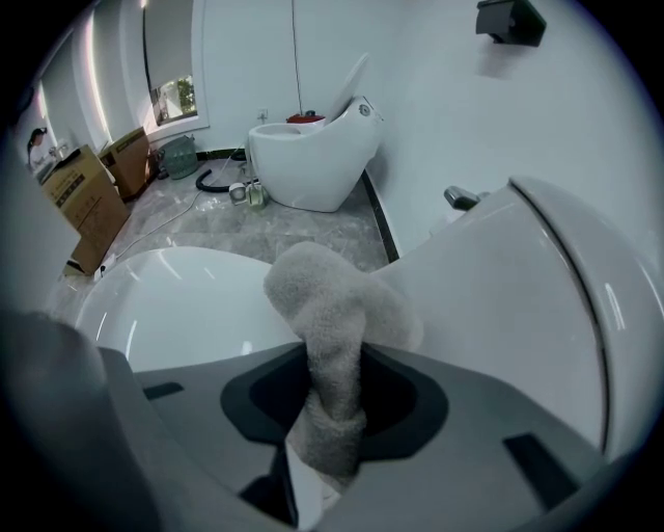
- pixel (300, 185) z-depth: 73.2cm.
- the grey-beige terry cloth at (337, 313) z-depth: 9.3cm.
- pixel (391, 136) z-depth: 74.6cm.
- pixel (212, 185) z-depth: 90.3cm.
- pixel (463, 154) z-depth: 33.9cm.
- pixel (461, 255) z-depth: 11.7cm.
